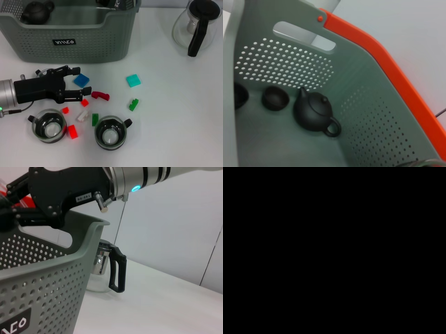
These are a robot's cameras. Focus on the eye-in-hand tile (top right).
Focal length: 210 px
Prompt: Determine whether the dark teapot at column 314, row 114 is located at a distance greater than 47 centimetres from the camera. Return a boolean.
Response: False

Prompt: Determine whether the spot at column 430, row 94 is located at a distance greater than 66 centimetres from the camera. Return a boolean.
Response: False

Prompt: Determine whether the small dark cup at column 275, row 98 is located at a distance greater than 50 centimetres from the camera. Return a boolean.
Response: False

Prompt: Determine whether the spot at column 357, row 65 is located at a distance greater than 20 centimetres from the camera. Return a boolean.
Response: True

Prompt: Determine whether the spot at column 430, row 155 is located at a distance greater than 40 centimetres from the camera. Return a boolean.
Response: False

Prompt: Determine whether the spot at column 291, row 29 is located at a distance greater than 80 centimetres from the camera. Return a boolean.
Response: False

